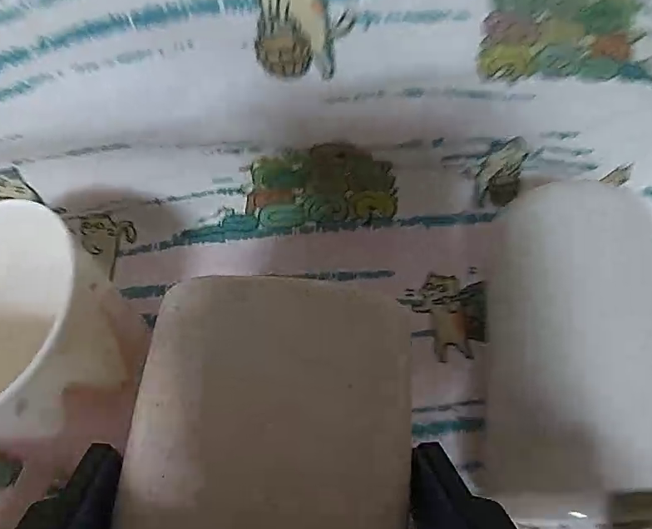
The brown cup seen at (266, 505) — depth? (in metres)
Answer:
0.088 metres
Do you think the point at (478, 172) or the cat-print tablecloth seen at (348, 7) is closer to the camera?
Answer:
the cat-print tablecloth seen at (348, 7)
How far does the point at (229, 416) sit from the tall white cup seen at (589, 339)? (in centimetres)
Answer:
10.7 centimetres
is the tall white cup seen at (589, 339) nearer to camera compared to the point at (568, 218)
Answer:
yes
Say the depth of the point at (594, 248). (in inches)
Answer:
6.1 inches
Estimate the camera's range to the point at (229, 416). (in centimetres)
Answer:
9.7 centimetres
